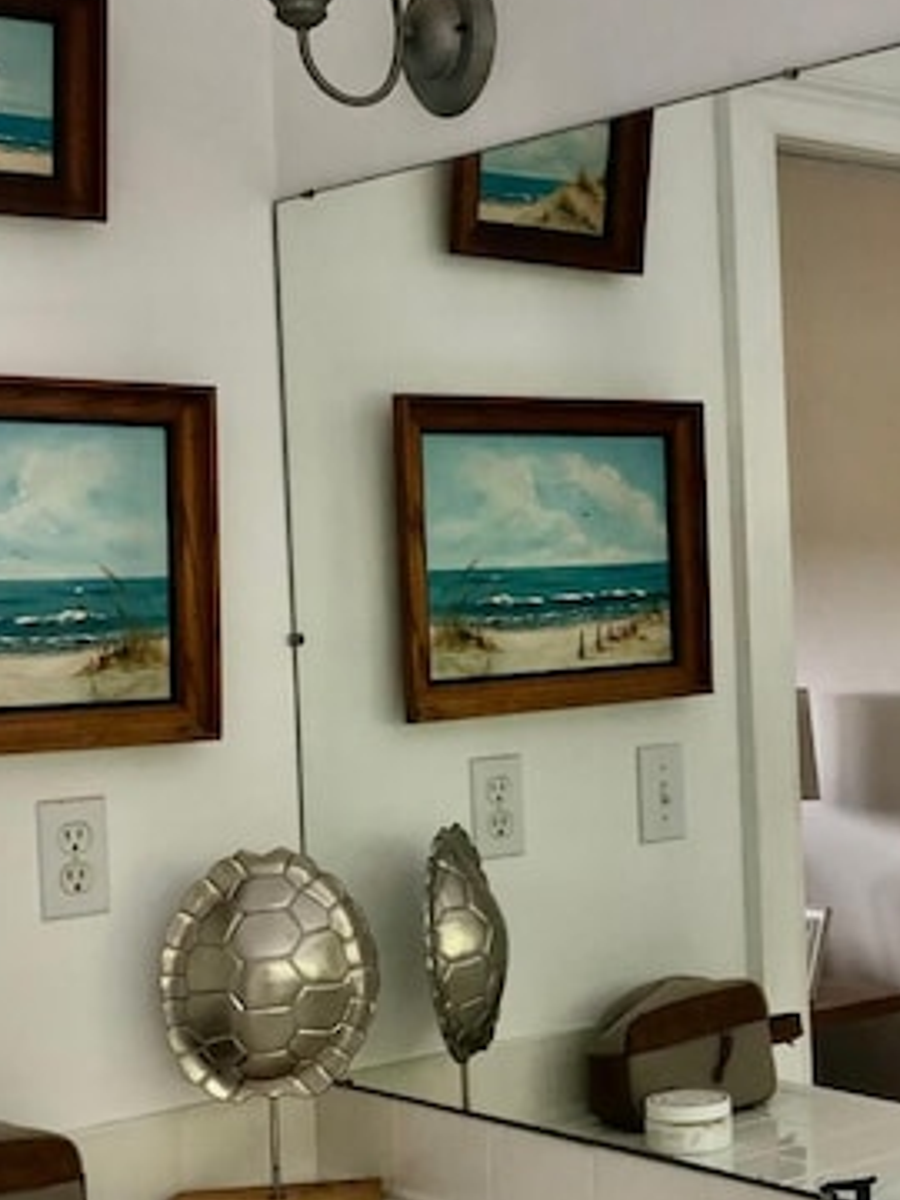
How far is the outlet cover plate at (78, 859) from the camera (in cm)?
217.6
